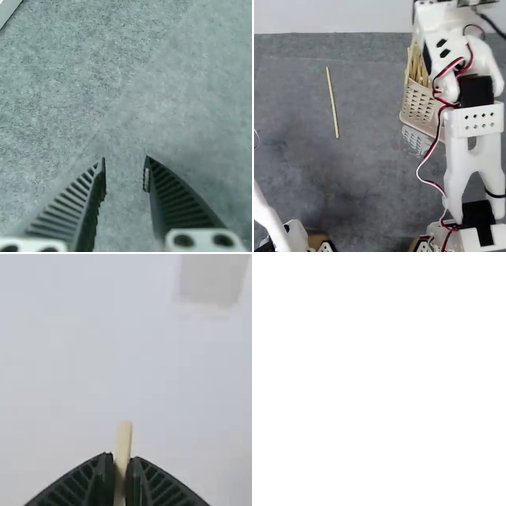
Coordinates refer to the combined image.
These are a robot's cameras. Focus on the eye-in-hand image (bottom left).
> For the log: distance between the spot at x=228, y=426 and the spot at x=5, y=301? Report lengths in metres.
0.258 m
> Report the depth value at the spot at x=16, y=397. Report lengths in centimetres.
41.2 cm
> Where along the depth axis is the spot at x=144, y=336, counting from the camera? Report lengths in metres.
0.353 m
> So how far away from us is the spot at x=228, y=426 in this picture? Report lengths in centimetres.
37.3 cm
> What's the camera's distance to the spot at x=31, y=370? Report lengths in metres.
0.394 m
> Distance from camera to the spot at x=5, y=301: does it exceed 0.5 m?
No
